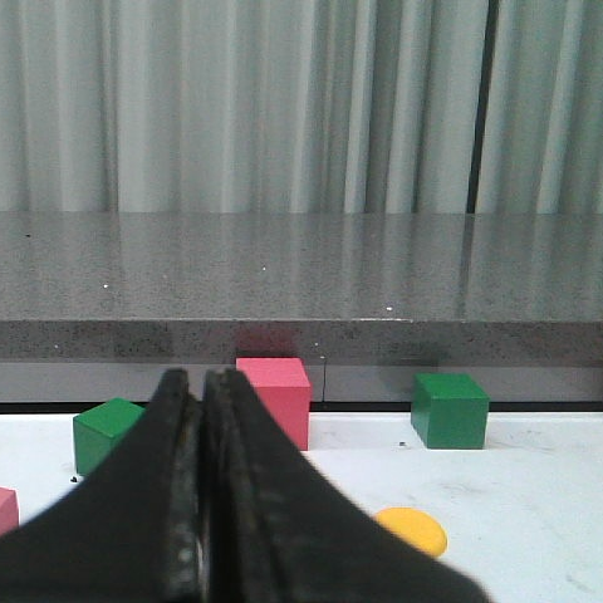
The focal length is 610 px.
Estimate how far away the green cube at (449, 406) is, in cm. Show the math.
Real size: about 6.5 cm
Edges: (448, 447), (451, 373)
Apparent size = sqrt((451 - 448)^2 + (447 - 373)^2) = 74 px
Depth = focal length * real size / apparent size = 610 * 6.5 / 74 = 53.6 cm
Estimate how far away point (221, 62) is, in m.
1.131
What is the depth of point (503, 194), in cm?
120.6
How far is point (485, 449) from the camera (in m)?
0.529
